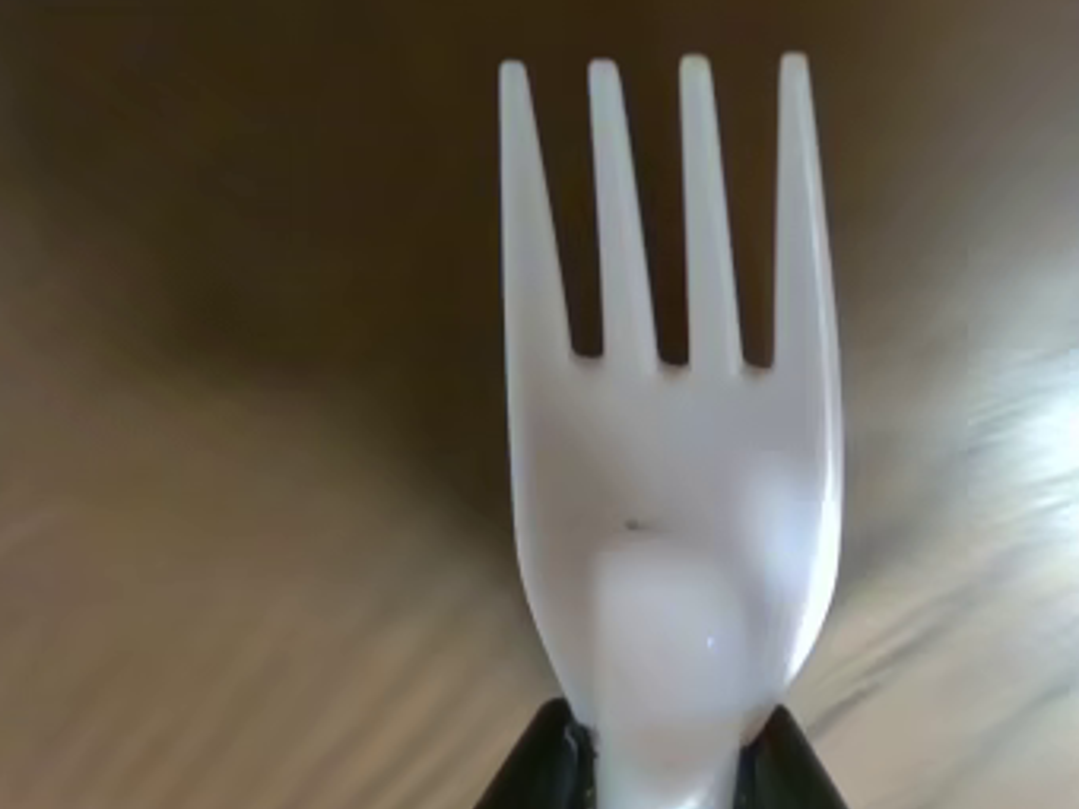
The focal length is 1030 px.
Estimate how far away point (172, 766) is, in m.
0.12
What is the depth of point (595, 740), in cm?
8.5
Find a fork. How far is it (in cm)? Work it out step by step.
Location: (674, 458)
Opposite edges: (517, 526), (840, 511)
Size in pixels = sqrt((840 - 517)**2 + (526 - 511)**2) = 323 px
Real size ~ 2.8 cm
Distance from the camera = focal length * real size / size in pixels = 1030 * 2.8 / 323 = 8.9 cm
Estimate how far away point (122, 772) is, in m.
0.12
